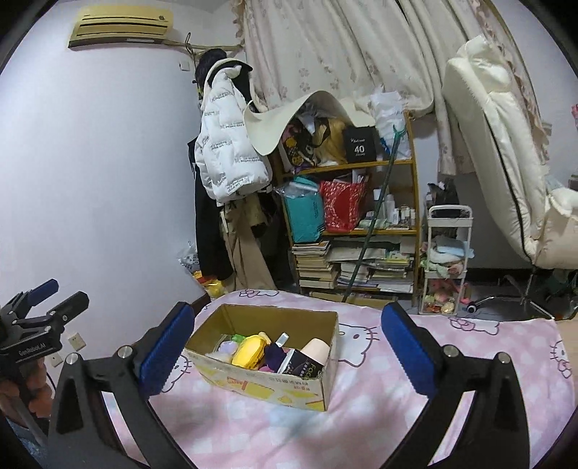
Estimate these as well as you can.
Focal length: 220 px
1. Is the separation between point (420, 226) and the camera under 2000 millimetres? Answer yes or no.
Yes.
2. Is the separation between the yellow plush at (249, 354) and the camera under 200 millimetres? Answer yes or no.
No.
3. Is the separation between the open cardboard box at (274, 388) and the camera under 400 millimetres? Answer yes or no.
Yes.
